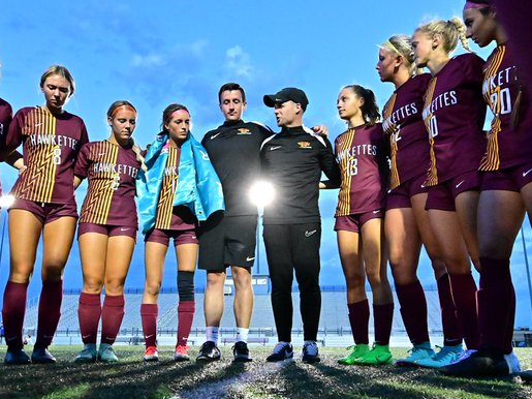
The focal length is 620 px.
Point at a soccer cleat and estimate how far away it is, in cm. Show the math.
Pixel: (482, 365)
Opposite edges: (438, 370), (519, 361)
Apparent size = √((519 − 438)² + (370 − 361)²) = 81 px
True size ≈ 31.7 cm
Distance = focal length × true size / apparent size = 620 × 31.7 / 81 = 242.6 cm
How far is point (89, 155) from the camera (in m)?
3.858
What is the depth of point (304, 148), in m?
3.855
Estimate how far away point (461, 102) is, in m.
2.932
